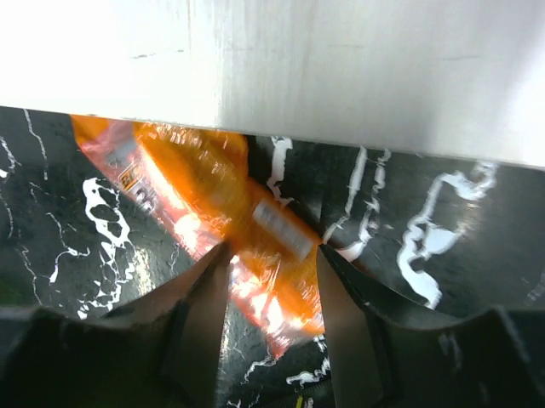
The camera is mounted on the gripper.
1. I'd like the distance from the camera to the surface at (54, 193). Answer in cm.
18.5 cm
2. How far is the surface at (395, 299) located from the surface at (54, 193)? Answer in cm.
18.7 cm
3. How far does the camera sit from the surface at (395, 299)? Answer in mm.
84 mm
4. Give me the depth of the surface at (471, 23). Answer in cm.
6.0 cm
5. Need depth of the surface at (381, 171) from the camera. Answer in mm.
143 mm
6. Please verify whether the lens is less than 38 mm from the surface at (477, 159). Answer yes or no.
No
